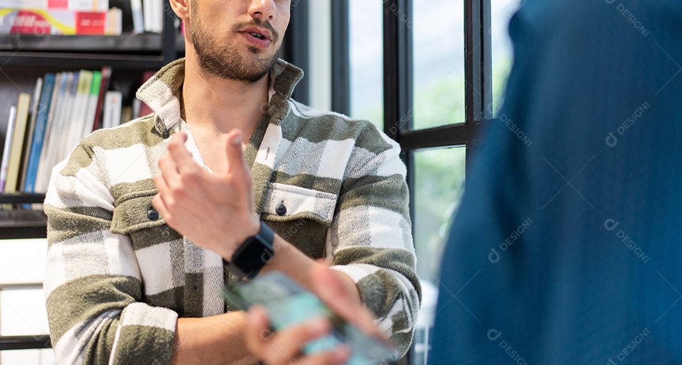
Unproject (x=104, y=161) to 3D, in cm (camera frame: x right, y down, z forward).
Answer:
(-50, -4, 133)

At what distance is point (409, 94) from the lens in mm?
1929

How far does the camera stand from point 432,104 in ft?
5.76

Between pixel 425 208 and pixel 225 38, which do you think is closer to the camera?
pixel 225 38

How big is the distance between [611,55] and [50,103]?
1900 mm

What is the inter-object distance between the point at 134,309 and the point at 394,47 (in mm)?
1146

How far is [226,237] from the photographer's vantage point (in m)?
0.82

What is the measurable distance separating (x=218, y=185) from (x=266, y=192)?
0.51 m

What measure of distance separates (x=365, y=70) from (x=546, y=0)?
1953 millimetres

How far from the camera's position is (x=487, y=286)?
0.41 m

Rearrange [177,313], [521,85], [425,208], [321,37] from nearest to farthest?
[521,85] → [177,313] → [425,208] → [321,37]

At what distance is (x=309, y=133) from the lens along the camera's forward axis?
1410mm

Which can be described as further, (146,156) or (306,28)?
(306,28)

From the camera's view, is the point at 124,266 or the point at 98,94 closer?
the point at 124,266

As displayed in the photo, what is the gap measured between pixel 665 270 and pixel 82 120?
187cm

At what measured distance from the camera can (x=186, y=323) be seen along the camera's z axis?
44.4 inches

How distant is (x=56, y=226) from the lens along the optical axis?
1.24 metres

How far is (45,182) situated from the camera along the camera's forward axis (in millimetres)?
1958

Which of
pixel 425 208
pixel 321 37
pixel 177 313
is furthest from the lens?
pixel 321 37

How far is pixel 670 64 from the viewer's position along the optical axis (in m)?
0.41

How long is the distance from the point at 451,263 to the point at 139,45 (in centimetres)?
185

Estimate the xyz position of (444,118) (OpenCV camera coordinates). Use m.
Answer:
(0.27, -0.17, 1.67)

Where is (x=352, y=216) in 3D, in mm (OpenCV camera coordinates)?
(22, 68, 1267)
